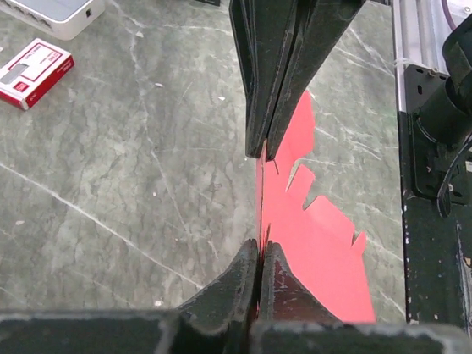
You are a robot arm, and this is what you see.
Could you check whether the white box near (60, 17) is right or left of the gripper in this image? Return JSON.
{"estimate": "left"}
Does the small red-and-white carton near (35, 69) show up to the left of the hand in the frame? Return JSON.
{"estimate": true}
